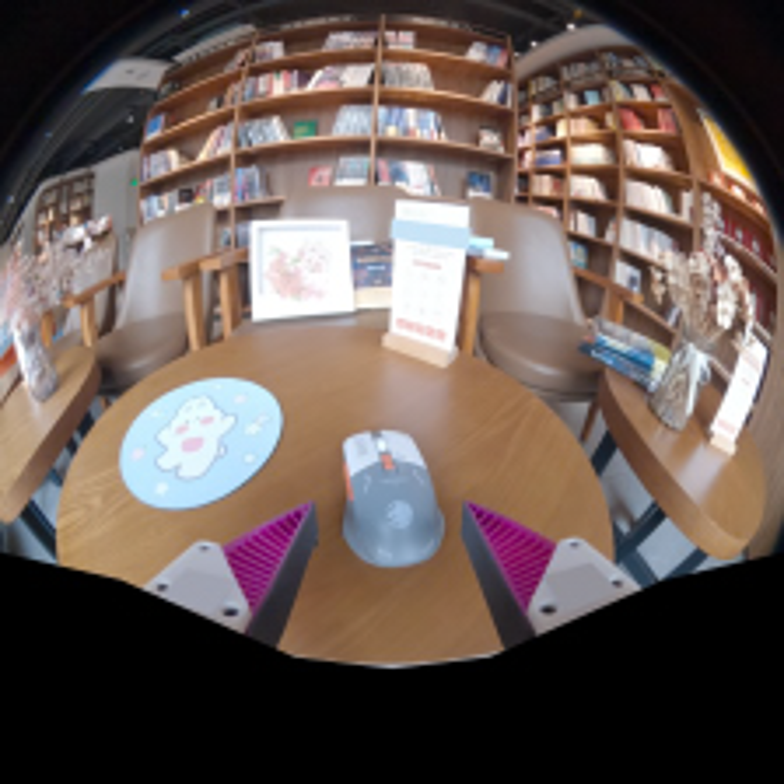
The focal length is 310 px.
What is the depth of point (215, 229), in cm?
84.8
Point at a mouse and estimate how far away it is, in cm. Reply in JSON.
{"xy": [393, 516], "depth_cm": 18.2}
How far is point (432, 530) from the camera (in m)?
0.19
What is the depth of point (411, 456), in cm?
23.0
